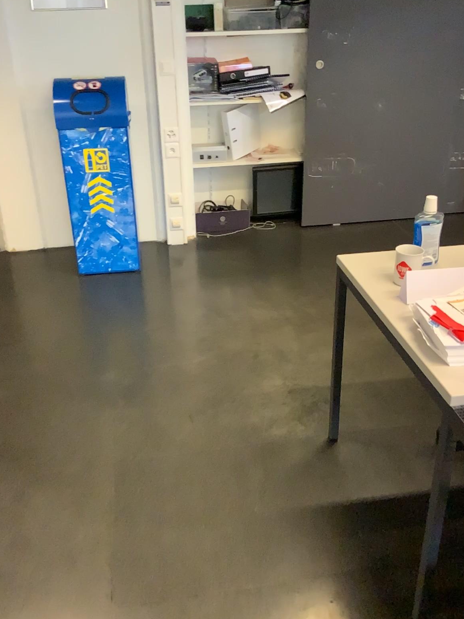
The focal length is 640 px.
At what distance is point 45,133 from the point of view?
379 centimetres

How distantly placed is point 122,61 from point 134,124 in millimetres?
364

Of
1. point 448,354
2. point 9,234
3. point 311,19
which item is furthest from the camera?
point 9,234

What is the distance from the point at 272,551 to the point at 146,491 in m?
0.48

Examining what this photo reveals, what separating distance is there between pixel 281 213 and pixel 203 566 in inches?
120

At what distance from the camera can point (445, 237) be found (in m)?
2.27

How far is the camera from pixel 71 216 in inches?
144

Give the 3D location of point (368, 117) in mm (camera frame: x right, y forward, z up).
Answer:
(886, 4099, 1247)

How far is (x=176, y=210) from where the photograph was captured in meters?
4.19

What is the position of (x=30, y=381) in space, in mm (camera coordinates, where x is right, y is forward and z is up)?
(-868, 2753, -308)

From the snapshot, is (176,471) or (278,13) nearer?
(176,471)

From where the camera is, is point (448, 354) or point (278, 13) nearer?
point (448, 354)

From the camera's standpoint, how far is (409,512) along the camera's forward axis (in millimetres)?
2059

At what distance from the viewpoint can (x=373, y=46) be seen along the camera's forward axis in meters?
3.89

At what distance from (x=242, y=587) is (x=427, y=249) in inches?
43.4

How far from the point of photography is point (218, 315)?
10.7 ft

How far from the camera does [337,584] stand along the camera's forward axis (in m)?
1.82

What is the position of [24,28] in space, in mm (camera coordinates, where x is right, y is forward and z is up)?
(-1162, 3488, 1569)

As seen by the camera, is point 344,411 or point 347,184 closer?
point 344,411

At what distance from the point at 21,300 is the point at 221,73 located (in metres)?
1.88

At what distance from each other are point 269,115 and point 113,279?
1600 millimetres

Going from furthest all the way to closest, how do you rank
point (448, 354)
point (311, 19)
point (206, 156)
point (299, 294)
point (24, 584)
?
point (206, 156) → point (311, 19) → point (299, 294) → point (24, 584) → point (448, 354)

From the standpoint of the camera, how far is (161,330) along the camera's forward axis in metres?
3.15
